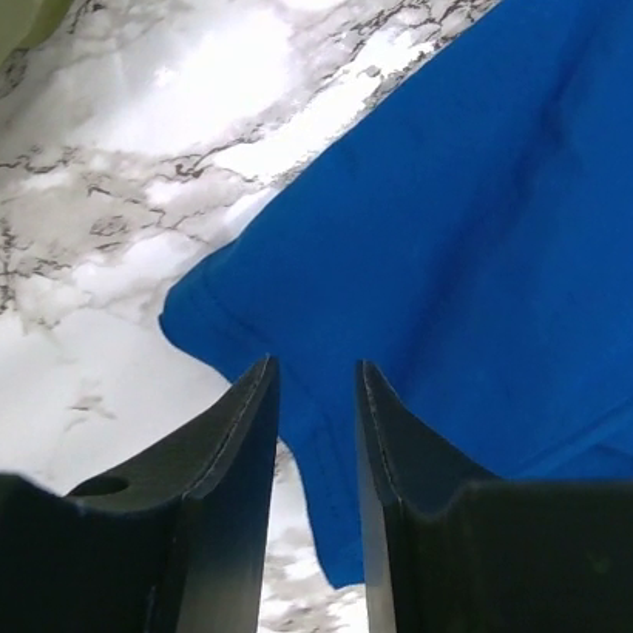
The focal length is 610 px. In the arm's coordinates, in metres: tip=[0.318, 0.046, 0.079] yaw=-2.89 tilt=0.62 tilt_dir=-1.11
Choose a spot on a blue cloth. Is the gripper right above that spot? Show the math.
Blue cloth: at (570, 235)
Where the gripper would land: (346, 313)
Gap right in the picture ≈ 0.068 m
Gap up in the picture ≈ 0.027 m
Picture right, in the arm's axes = (cos(yaw), sin(yaw)) = (cos(-2.89), sin(-2.89)) = (-0.969, -0.249)
Picture up, in the arm's axes = (-sin(yaw), cos(yaw)) = (0.249, -0.969)
Move = gap right × picture right + gap up × picture up = 0.068 × (-0.969, -0.249) + 0.027 × (0.249, -0.969) = (-0.059, -0.043) m
Goal = tip + move = (0.318, 0.046) + (-0.059, -0.043) = (0.259, 0.003) m
Length of the move = √((-0.059)² + (-0.043)²) = 0.073 m
Lined up (within 0.02 m)? 0.073 ≥ 0.02, so no
